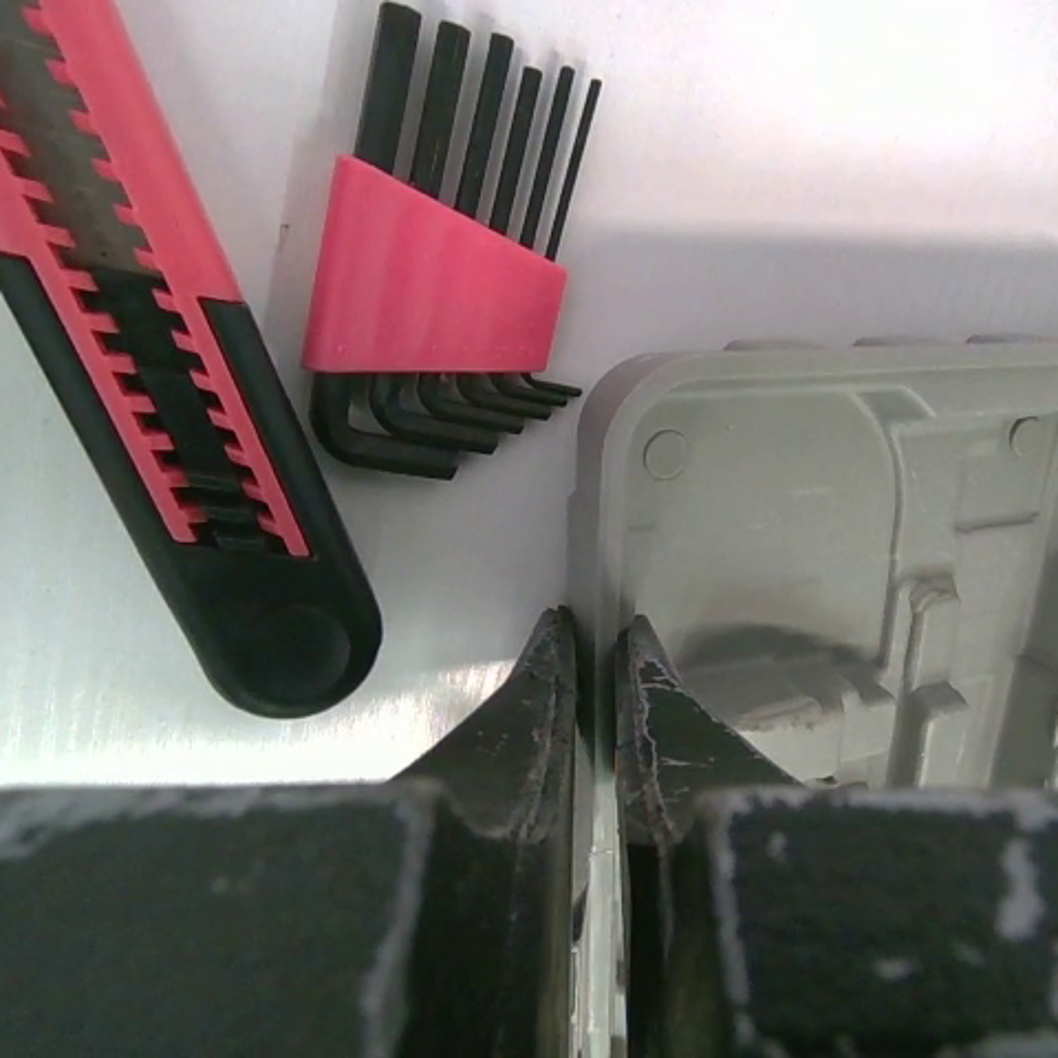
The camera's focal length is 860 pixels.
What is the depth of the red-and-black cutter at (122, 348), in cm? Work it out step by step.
True size ≈ 2.4 cm
Endpoints: (52, 384), (237, 291)
Size in pixels = √((237 − 52)² + (384 − 291)²) = 207 px
Distance = focal length × true size / size in pixels = 860 × 2.4 / 207 = 10.0 cm
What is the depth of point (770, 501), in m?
0.15
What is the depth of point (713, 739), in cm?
9.1
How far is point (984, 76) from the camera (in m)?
0.15
